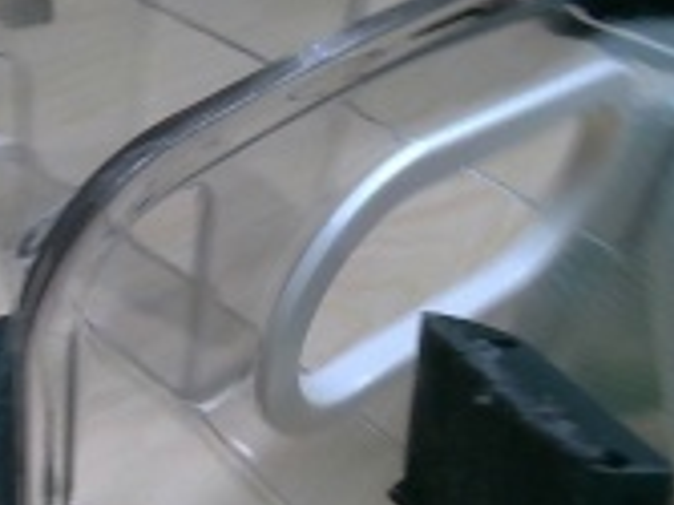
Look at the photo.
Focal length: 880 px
Q: distance from camera to the spot at pixel (671, 345)? Roughly is fine.
A: 7 inches
Q: the depth at the spot at pixel (139, 422)? Roughly is fine.
A: 9 inches
Q: Please identify which of the spot at pixel (10, 240) and the spot at pixel (119, 462) is nearest the camera.
A: the spot at pixel (119, 462)
Q: Less than 5 inches from the camera: is that where the spot at pixel (554, 462) is?
A: yep
Q: distance the spot at pixel (554, 462) and the spot at pixel (671, 345)
Roughly is fine.
A: 5 inches
Q: depth from camera for the spot at pixel (115, 393)
Roughly is fine.
A: 10 inches
